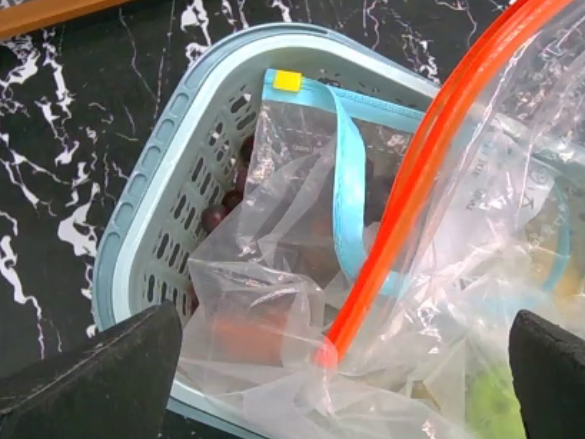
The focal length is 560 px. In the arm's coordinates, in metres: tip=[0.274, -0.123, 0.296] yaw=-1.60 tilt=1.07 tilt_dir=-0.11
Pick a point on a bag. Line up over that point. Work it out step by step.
Bag: at (346, 335)
Going straight down, the gripper lands at: (305, 331)
Error right in the image ≈ 0.021 m
Error up in the image ≈ -0.001 m
Image right, in the arm's axes = (cos(yaw), sin(yaw)) = (cos(-1.60), sin(-1.60)) = (-0.029, -1.000)
Image up, in the arm's axes = (-sin(yaw), cos(yaw)) = (1.000, -0.029)
Move = error right * image right + error up * image up = 0.021 * (-0.029, -1.000) + (-0.001) * (1.000, -0.029) = (-0.002, -0.021) m
New position = tip + move = (0.274, -0.123) + (-0.002, -0.021) = (0.272, -0.144) m
Distance to move = sqrt((-0.002)^2 + (-0.021)^2) = 0.021 m
Lined up already (within 0.02 m)? 0.021 >= 0.02, so no
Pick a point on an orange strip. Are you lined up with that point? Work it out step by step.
Orange strip: at (515, 27)
Going straight down, the gripper lands at: (305, 331)
Error right in the image ≈ 0.080 m
Error up in the image ≈ 0.123 m
Image right, in the arm's axes = (cos(yaw), sin(yaw)) = (cos(-1.60), sin(-1.60)) = (-0.029, -1.000)
Image up, in the arm's axes = (-sin(yaw), cos(yaw)) = (1.000, -0.029)
Move = error right * image right + error up * image up = 0.080 * (-0.029, -1.000) + 0.123 * (1.000, -0.029) = (0.121, -0.084) m
New position = tip + move = (0.274, -0.123) + (0.121, -0.084) = (0.395, -0.207) m
Distance to move = sqrt(0.121^2 + (-0.084)^2) = 0.147 m
Lined up (within 0.02 m)? 0.147 >= 0.02, so no
